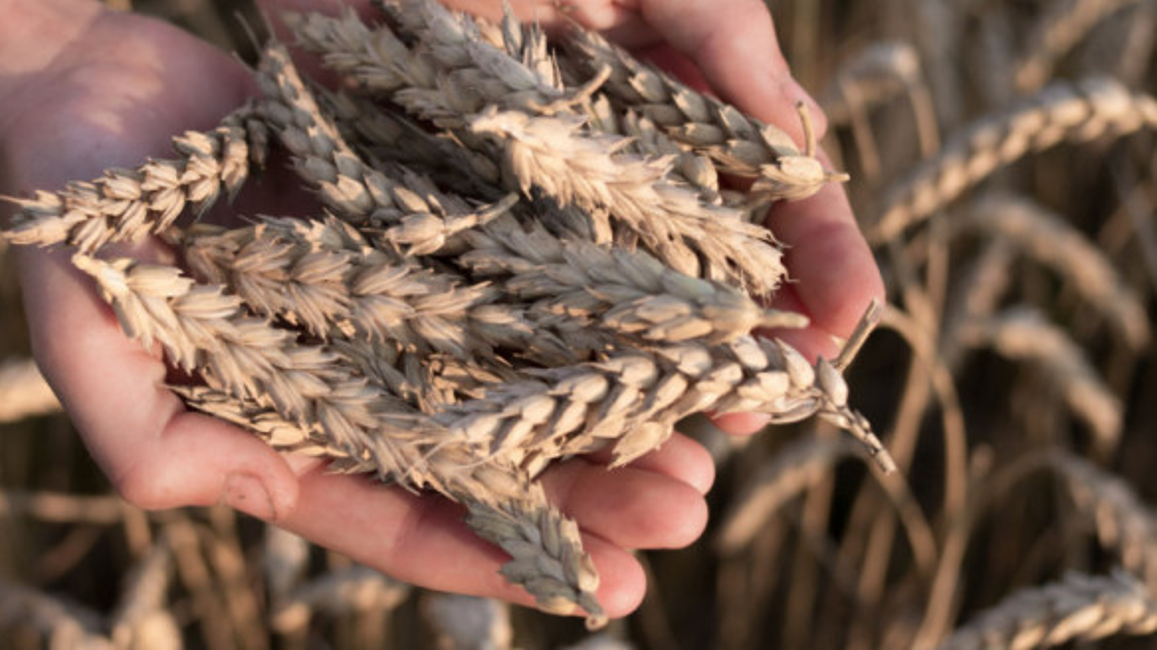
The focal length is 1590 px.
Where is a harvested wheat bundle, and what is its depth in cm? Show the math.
Pixel: (470, 270)
Opposite edges: (18, 222), (850, 347)
Apparent size = sqrt((850 - 18)^2 + (347 - 222)^2) = 841 px
True size: about 15.5 cm
Distance = focal length * true size / apparent size = 1590 * 15.5 / 841 = 29.3 cm
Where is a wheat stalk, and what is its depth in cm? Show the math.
Pixel: (343, 419)
Opposite edges: (78, 256), (601, 609)
Apparent size = sqrt((601 - 78)^2 + (609 - 256)^2) = 631 px
True size: about 11.5 cm
Distance = focal length * true size / apparent size = 1590 * 11.5 / 631 = 29.0 cm
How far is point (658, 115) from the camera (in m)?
0.322
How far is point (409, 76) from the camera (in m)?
0.323
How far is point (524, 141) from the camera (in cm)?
27.8
